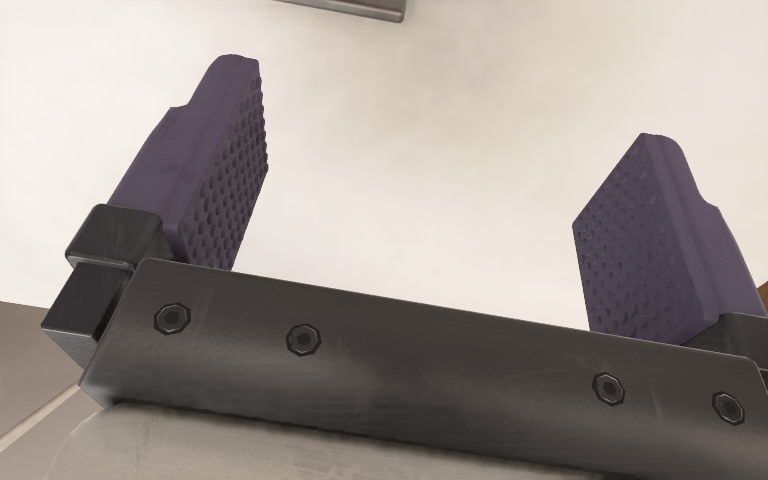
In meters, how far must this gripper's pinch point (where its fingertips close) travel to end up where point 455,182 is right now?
0.246

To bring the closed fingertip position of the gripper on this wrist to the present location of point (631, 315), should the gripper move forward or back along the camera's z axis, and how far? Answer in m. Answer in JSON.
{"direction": "back", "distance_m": 0.023}

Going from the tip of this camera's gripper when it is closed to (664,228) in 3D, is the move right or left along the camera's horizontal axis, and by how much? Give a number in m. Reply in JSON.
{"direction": "right", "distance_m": 0.046}

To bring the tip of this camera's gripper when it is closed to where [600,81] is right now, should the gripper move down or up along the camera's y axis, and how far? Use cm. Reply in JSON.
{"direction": "up", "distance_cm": 7.3}

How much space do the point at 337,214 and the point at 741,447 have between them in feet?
1.208

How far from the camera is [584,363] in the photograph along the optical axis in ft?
0.221

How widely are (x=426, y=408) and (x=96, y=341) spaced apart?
0.162ft

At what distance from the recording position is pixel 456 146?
0.340 m

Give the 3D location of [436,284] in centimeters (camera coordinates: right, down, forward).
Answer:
(5.5, 4.7, 49.3)

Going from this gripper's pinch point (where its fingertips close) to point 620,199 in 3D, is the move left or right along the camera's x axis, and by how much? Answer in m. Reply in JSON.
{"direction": "right", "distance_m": 0.046}

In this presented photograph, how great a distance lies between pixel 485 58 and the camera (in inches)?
11.13

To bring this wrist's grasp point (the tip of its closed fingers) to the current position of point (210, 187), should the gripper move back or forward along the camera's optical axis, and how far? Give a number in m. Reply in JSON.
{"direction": "back", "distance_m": 0.036}

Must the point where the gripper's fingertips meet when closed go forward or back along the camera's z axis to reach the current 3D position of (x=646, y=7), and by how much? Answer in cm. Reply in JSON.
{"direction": "forward", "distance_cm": 12.1}

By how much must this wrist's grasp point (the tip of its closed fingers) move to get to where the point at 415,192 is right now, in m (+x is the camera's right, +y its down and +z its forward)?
(0.012, -0.015, 0.255)

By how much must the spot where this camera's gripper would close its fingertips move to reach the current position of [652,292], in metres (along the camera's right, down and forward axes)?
(0.043, 0.035, -0.029)

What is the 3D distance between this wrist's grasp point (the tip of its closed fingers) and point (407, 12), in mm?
173

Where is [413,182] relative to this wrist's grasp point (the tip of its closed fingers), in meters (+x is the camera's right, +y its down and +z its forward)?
(0.009, -0.022, 0.246)

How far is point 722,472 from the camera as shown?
0.200ft

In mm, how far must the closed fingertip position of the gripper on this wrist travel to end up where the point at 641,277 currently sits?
59
